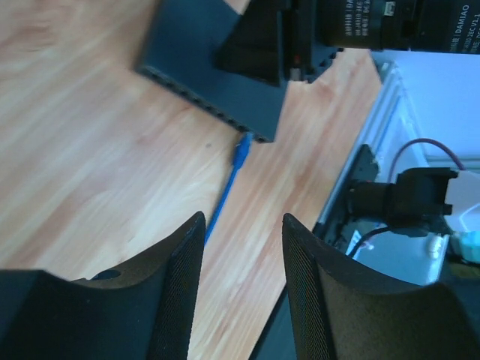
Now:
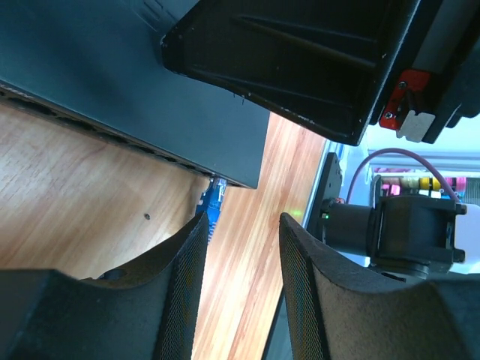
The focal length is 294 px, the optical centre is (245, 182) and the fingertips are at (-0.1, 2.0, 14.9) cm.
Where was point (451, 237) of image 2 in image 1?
[444, 195]
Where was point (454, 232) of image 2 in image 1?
[446, 192]
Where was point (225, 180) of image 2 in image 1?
[252, 133]
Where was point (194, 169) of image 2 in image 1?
[234, 124]
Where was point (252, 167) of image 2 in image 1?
[269, 124]
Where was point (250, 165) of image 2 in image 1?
[268, 122]
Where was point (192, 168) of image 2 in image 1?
[232, 122]
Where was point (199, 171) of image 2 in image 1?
[237, 125]
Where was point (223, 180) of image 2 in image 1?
[250, 133]
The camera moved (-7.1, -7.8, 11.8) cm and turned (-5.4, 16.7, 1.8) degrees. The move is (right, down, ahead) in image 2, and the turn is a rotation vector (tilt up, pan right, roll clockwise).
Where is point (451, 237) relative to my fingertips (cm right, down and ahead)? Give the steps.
Match in image 1: (444, 195)
Lens distortion: small
Corrected for the turn = (444, 195) rotated by (5.4, -16.7, -1.8) degrees = (337, 163)
Parallax in x = 337 − 451 = -114 px
Pixels from centre = 337 − 245 = 92 px
Depth = (focal length × move right − pixels from centre × move ahead) / parallax = (294 × (-7.1) − 92 × 11.8) / (-114) = (-2087.4 − 1085.6) / (-114) = -3173 / (-114) = 27.8 cm
Right of the camera ≈ 19.9 cm
Down from the camera ≈ 5.3 cm
From the fingertips = (right, down, depth) − fingertips = (19.9, 5.3, 27.8) − (-0.1, 2.0, 14.9) = (20.0, 3.3, 12.9) cm
Between the fingers? no
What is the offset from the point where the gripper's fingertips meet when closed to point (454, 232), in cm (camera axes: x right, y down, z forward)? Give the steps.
Match in image 1: (446, 192)
Lens distortion: small
Corrected for the turn = (446, 192) rotated by (5.4, -16.7, -1.8) degrees = (339, 160)
Parallax in x = 339 − 454 = -115 px
Pixels from centre = 339 − 245 = 94 px
Depth = (focal length × move right − pixels from centre × move ahead) / parallax = (294 × (-7.1) − 94 × 11.8) / (-115) = (-2087.4 − 1109.2) / (-115) = -3196.6 / (-115) = 27.8 cm
Right of the camera ≈ 20.1 cm
Down from the camera ≈ 4.9 cm
From the fingertips = (right, down, depth) − fingertips = (20.1, 4.9, 27.8) − (-0.1, 2.0, 14.9) = (20.2, 2.9, 12.9) cm
Between the fingers? no
